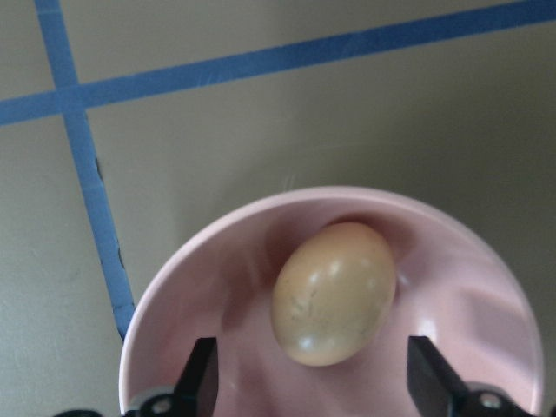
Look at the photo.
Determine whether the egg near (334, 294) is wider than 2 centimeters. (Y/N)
Y

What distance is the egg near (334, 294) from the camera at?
The egg near (334, 294) sits about 146 millimeters away.

